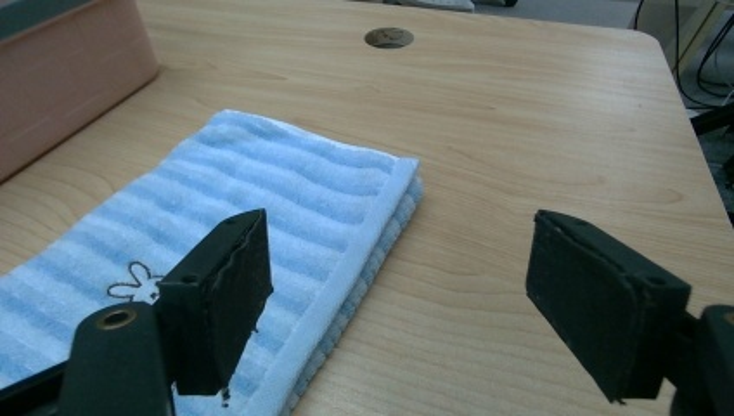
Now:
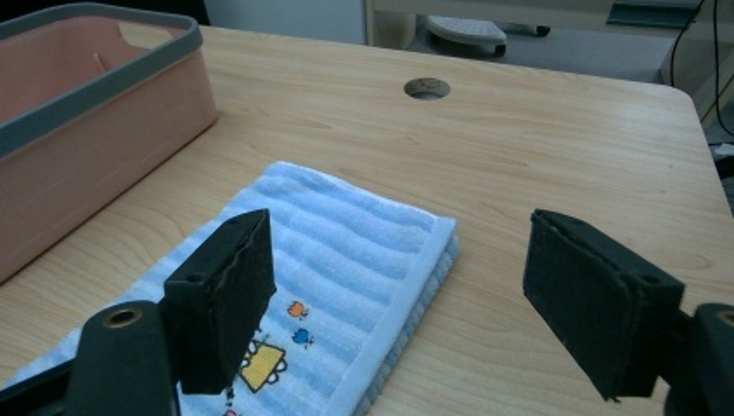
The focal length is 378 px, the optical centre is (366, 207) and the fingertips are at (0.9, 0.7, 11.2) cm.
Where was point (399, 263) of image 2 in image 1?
[357, 208]
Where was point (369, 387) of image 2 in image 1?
[322, 339]
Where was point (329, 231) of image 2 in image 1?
[280, 179]
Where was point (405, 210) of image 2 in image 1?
[363, 153]
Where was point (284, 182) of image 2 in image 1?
[229, 130]
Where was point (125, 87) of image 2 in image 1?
[33, 23]
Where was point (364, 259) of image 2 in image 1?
[318, 206]
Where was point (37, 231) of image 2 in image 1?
out of view
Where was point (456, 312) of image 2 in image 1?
[420, 258]
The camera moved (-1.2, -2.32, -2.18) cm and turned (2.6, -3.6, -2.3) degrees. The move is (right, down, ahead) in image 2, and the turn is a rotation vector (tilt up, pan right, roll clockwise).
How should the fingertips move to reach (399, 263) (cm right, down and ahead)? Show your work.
In image 1: (357, 208)
Lens distortion: small
With the camera's turn undone = (357, 208) rotated by (-2.6, 3.6, 2.3) degrees = (380, 225)
Parallax in y = 225 - 263 = -38 px
Pixels from centre = 225 - 207 = 18 px
Depth = (focal length * move down - pixels from centre * move ahead) / parallax = (378 * (-2.32) - 18 * (-2.18)) / (-38) = (-876.96 - (-39.24)) / (-38) = -837.72 / (-38) = 22.0 cm
Right of the camera = (x - centre x) * depth / focal length = (399 - 366) * 22.0 / 378 = 1.9 cm
Down from the camera = (y - centre y) * depth / focal length = (263 - 207) * 22.0 / 378 = 3.3 cm
Offset = (right, down, depth) - fingertips = (1.9, 3.3, 22.0) - (0.9, 0.7, 11.2) = (1.0, 2.6, 10.8) cm
Would closing now pinch that exact spot? no
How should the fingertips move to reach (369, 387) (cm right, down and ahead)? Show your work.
In image 1: (322, 339)
Lens distortion: small
With the camera's turn undone = (322, 339) rotated by (-2.6, 3.6, 2.3) degrees = (340, 356)
Parallax in y = 356 - 387 = -31 px
Pixels from centre = 356 - 207 = 149 px
Depth = (focal length * move down - pixels from centre * move ahead) / parallax = (378 * (-2.32) - 149 * (-2.18)) / (-31) = (-876.96 - (-324.82)) / (-31) = -552.14 / (-31) = 17.8 cm
Right of the camera = (x - centre x) * depth / focal length = (369 - 366) * 17.8 / 378 = 0.1 cm
Down from the camera = (y - centre y) * depth / focal length = (387 - 207) * 17.8 / 378 = 8.5 cm
Offset = (right, down, depth) - fingertips = (0.1, 8.5, 17.8) - (0.9, 0.7, 11.2) = (-0.8, 7.8, 6.6) cm
Would closing now pinch that exact spot? no
